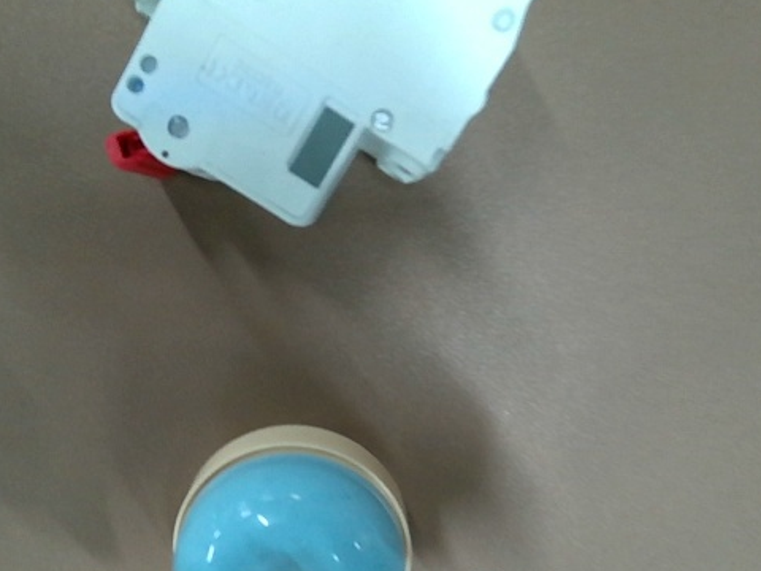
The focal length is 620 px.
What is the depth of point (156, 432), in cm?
16.7
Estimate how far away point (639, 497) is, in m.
0.167
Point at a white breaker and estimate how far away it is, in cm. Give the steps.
Pixel: (257, 84)
Edge pixels: (113, 103), (484, 103)
Apparent span = 484 - 113 = 371 px
True span ≈ 7.3 cm
Distance from the camera = focal length · true span / apparent span = 620 · 7.3 / 371 = 12.2 cm
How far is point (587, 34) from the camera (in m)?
0.142
